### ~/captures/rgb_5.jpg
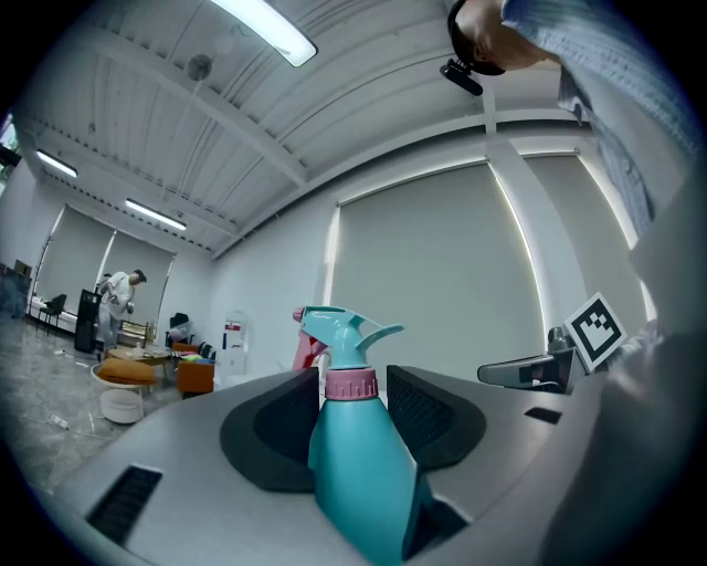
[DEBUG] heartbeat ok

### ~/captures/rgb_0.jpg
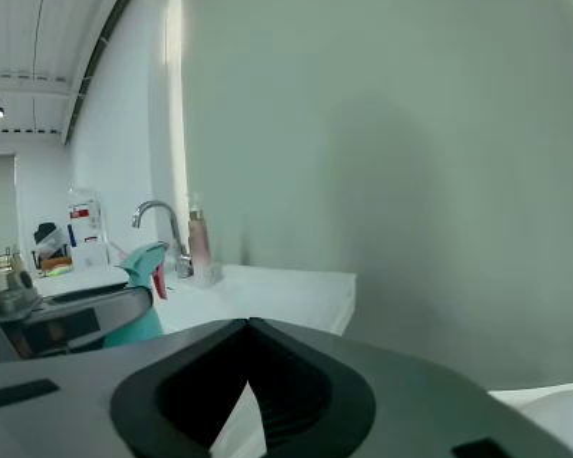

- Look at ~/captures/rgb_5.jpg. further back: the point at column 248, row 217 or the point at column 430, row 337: The point at column 248, row 217
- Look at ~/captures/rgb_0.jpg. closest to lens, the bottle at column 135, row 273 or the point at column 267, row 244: The bottle at column 135, row 273
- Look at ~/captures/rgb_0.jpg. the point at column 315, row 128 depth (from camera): 0.58 m
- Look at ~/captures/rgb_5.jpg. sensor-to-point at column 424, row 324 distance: 1.01 m
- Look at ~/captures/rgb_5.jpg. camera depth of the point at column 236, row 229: 2.71 m
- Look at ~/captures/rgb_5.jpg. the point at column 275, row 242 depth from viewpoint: 2.05 m
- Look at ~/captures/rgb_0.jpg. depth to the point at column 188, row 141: 0.87 m
